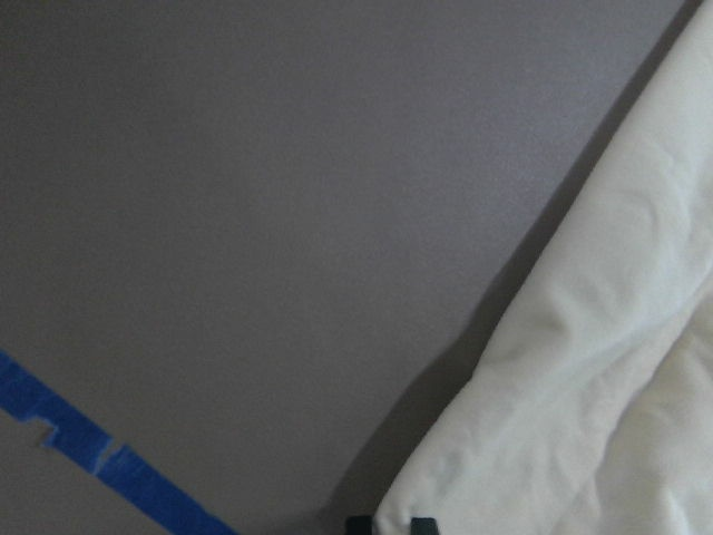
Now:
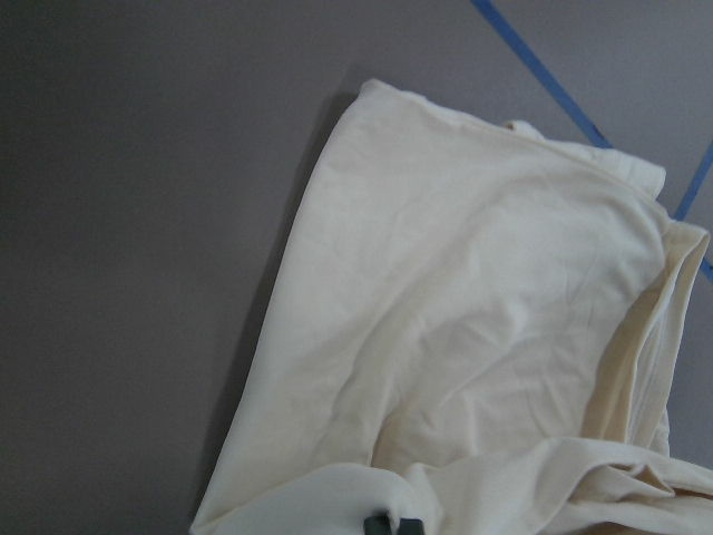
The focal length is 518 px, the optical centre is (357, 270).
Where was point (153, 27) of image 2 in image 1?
out of view
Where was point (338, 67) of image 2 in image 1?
out of view
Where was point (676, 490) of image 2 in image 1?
out of view
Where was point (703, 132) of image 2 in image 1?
out of view
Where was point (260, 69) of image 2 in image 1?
out of view
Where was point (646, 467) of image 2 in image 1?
out of view
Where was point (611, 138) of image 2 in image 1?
out of view
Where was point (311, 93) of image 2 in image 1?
out of view
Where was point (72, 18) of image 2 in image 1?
out of view
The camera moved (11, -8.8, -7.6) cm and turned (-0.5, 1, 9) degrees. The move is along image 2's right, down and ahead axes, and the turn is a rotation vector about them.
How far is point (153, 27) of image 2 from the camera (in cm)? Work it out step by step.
In image 1: out of view, so can't triangulate
Depth: about 23.5 cm
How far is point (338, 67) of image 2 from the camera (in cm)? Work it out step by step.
In image 1: out of view, so can't triangulate
Depth: about 26.9 cm
